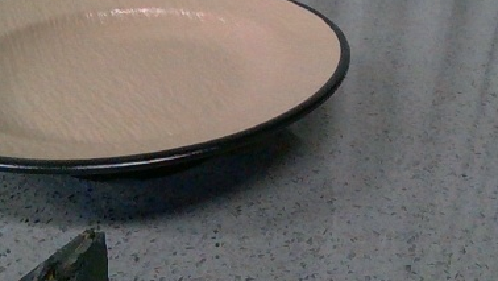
the plate located at (95, 77) side relative to gripper (left/right): Left.
remaining stroke from the gripper tips to the plate located at (95, 77): 0.188m.
